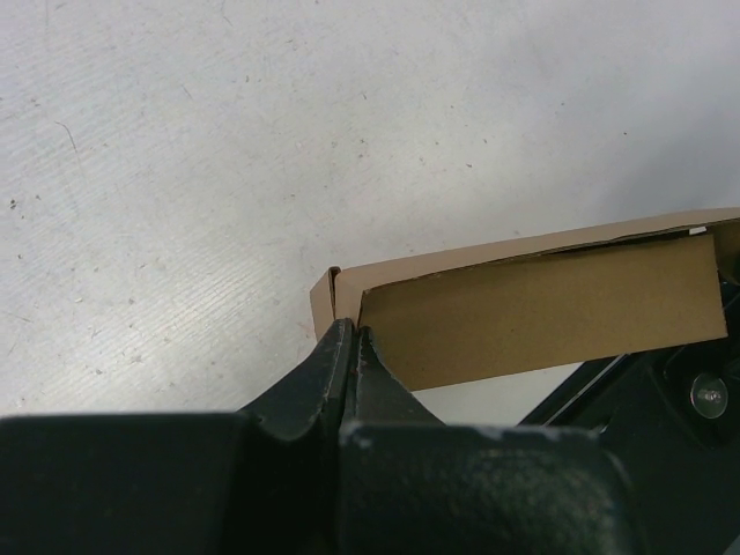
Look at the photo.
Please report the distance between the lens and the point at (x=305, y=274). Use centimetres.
26.4

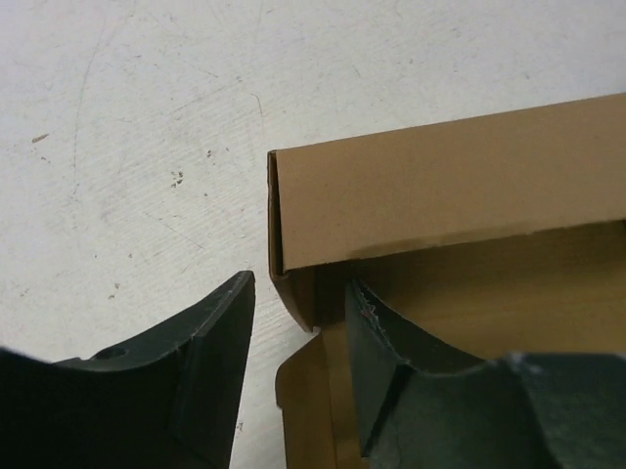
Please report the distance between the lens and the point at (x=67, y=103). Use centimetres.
27.4

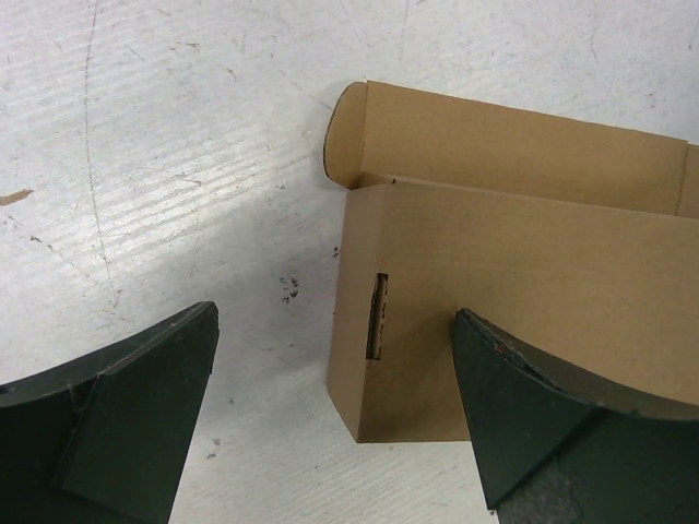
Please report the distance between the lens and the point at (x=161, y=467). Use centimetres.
10.6

